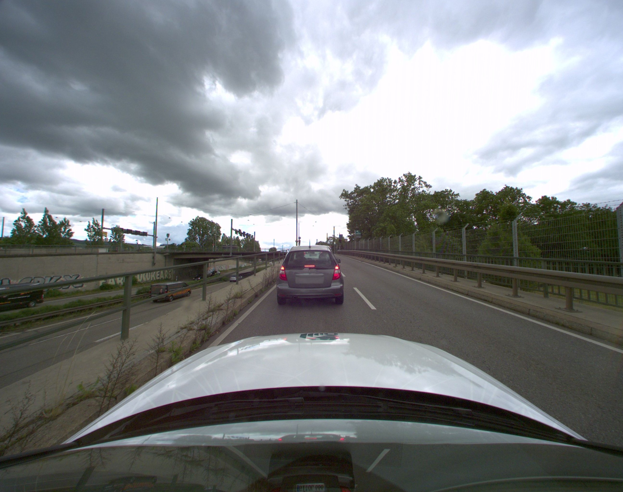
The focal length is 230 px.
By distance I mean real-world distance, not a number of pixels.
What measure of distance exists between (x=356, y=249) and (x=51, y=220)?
5904 cm

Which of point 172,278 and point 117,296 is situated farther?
point 172,278

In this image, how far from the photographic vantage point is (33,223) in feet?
123

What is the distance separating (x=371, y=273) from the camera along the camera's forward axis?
41.7ft

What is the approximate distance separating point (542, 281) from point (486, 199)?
228ft

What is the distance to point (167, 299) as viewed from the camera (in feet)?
79.2

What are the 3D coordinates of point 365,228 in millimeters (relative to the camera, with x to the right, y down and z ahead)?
(7981, -2551, 37779)

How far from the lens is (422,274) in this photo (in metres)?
10.9

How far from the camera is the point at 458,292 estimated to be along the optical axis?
297 inches

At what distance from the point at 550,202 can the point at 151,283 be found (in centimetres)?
8927

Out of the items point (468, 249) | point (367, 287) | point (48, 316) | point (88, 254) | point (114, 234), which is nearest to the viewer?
point (367, 287)

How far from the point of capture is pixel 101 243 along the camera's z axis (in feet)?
161

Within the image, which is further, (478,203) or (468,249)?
(478,203)

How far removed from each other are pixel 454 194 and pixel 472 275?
186 feet

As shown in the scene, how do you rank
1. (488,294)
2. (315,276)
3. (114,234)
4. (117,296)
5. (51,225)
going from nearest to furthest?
(315,276)
(488,294)
(117,296)
(51,225)
(114,234)

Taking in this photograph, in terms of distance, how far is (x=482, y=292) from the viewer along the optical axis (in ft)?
22.2

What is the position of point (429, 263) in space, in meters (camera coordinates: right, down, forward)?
(5.24, 0.87, 10.75)

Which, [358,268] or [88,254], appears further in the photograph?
[88,254]

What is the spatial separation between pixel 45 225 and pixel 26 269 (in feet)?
84.7

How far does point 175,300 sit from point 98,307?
6352 millimetres

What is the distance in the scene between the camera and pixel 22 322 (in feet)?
51.6

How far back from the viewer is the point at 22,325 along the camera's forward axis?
50.4ft

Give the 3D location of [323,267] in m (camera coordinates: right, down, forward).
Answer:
(0.19, 0.57, 5.88)
